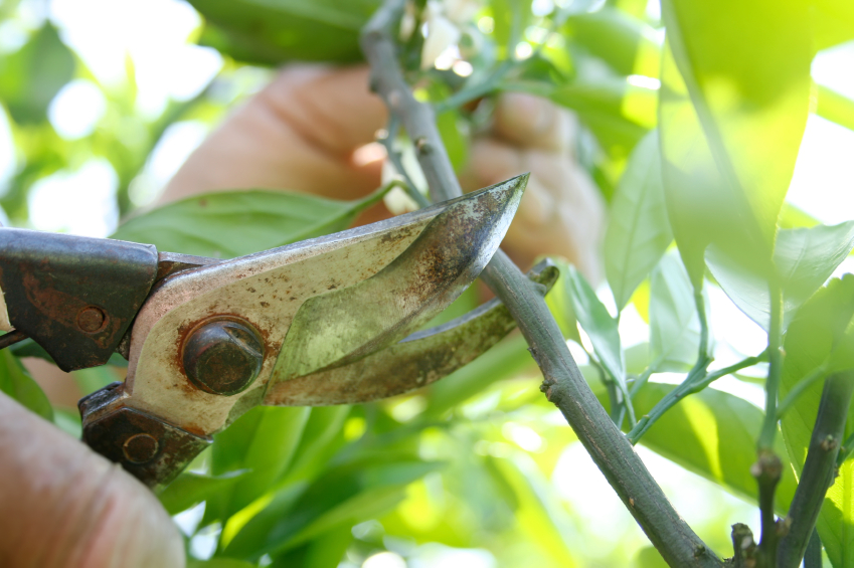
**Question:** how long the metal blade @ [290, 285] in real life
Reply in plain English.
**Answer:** Somewhere around 0.081 meters.

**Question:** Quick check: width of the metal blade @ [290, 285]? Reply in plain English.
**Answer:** Approximately 0.024 meters.

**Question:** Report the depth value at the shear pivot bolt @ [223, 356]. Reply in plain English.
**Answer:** 0.161 meters from the camera.

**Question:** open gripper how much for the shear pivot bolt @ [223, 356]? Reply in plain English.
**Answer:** Probably around 0.016 meters.

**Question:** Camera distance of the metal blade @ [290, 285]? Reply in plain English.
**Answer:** About 0.162 meters from the camera.

